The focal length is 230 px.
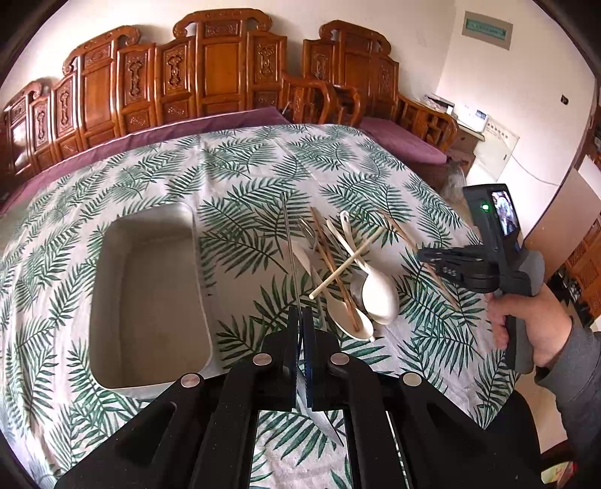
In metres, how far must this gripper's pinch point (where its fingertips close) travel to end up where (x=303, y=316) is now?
0.020

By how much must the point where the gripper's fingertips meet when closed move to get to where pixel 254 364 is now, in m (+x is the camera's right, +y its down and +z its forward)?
(-0.016, 0.004, -0.055)

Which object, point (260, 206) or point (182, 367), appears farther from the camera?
point (260, 206)

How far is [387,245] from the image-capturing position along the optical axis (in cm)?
32.6

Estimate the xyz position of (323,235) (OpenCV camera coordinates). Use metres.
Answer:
(0.031, -0.029, 0.317)

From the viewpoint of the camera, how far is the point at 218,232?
299 mm

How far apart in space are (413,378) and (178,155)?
561 millimetres

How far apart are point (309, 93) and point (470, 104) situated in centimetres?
139.3

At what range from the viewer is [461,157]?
4.013ft

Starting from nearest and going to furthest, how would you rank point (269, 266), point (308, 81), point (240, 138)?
point (269, 266)
point (240, 138)
point (308, 81)

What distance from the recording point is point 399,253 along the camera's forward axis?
1.041 feet

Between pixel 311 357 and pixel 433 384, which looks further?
pixel 433 384

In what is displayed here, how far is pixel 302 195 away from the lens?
0.375 meters

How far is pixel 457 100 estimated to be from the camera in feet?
3.923

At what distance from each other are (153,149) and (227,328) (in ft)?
1.702

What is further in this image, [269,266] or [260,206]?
[260,206]

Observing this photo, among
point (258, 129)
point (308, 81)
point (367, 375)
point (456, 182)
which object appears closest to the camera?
point (367, 375)

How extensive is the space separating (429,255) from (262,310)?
8.66 inches

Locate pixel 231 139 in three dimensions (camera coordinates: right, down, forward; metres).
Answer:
(-0.172, -0.289, 0.505)

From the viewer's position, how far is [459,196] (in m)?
1.456

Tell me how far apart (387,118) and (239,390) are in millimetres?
1708

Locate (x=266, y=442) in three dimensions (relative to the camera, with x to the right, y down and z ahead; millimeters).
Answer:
(-29, 160, 150)

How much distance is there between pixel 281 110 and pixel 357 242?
41.57 inches

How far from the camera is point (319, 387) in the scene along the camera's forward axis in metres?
0.070

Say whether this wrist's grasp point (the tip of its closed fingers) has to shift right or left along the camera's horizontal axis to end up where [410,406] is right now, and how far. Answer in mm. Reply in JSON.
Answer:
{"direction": "right", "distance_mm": 33}

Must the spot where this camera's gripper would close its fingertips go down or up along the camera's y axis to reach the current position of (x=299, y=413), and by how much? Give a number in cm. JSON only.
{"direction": "down", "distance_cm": 10.6}

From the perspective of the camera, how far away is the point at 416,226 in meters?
0.367
